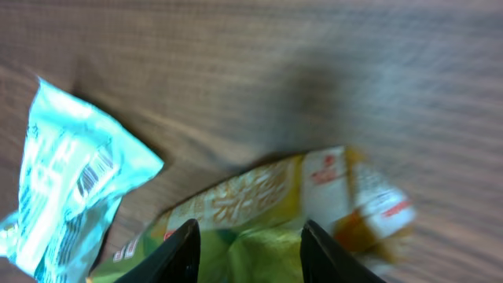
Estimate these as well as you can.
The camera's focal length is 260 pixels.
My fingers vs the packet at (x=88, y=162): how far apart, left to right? 8.7 centimetres to the left
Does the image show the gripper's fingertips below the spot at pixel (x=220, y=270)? no
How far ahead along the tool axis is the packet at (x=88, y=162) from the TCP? 4.8 centimetres
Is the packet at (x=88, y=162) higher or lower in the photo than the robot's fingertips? higher
